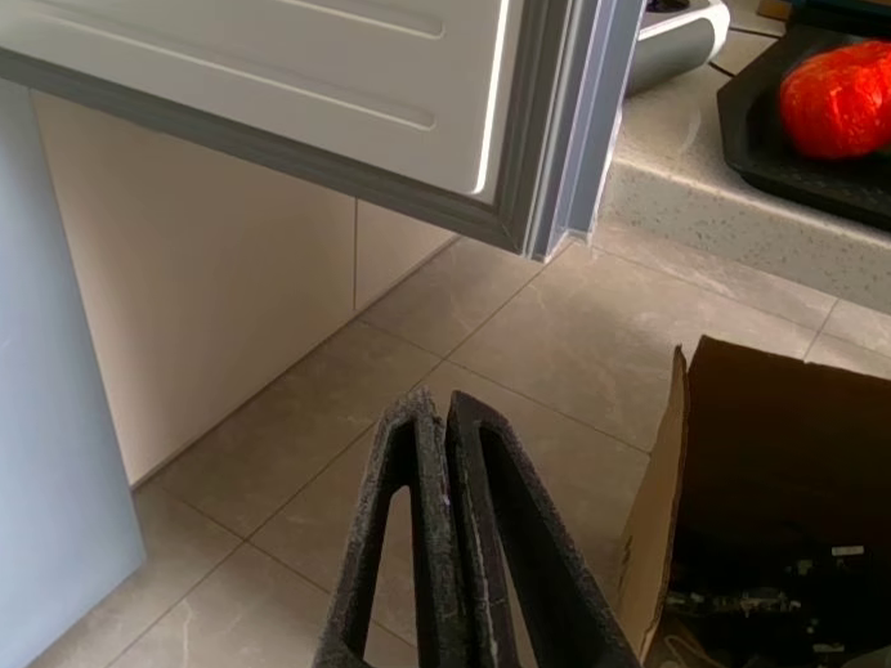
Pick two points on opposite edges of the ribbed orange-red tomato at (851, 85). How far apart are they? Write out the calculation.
Physical size ≈ 7.0 cm
Endpoints: (842, 48), (868, 153)
Size in the image = √((868 − 842)² + (153 − 48)²) = 108 px
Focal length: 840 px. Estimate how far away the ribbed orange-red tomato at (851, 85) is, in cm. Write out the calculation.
Depth = focal length × physical size / size in the image = 840 × 7.0 / 108 = 54.4 cm
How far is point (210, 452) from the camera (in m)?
1.528
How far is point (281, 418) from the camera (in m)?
1.600
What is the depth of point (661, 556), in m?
0.904
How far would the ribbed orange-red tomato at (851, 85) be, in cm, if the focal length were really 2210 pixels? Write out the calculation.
Depth = focal length × physical size / size in the image = 2210 × 7.0 / 108 = 143.2 cm
